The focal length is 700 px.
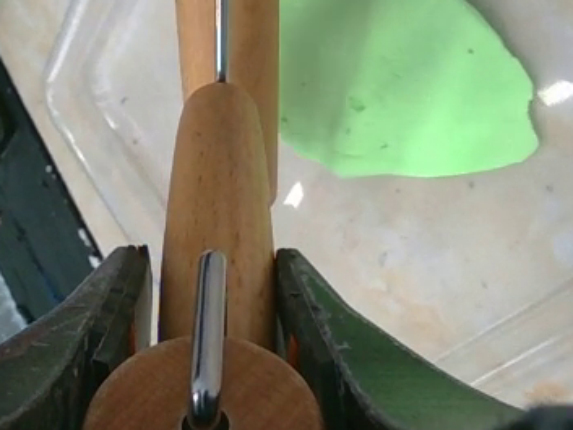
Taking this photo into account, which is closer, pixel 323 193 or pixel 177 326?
pixel 177 326

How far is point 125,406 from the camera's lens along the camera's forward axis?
2.77 inches

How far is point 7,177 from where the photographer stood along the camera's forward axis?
1.454 ft

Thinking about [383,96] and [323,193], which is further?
[323,193]

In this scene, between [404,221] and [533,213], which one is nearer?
[533,213]

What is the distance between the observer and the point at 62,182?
41.3 centimetres

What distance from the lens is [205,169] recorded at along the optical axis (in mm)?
150

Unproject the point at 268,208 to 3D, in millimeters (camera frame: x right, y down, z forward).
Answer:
(-4, -2, 150)

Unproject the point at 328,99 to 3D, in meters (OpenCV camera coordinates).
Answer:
(0.015, -0.043, 0.260)

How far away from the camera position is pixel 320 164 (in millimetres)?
281

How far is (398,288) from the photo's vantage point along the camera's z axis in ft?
0.900

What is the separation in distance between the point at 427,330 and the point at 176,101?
0.151 metres

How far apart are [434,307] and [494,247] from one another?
3.6cm

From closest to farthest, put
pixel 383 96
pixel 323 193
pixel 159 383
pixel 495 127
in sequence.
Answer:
pixel 159 383 < pixel 495 127 < pixel 383 96 < pixel 323 193

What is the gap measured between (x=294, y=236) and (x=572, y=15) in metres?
0.141

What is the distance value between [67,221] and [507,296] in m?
0.269

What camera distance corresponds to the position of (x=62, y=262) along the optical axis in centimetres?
43.1

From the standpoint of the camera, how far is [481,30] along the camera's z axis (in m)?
0.217

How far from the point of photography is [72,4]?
1.163 ft

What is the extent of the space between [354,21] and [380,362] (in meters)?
0.174

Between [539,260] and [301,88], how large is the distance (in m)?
0.103

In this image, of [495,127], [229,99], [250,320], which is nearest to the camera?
[250,320]

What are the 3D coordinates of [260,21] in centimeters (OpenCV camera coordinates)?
(-0.8, -5.4, 19.4)
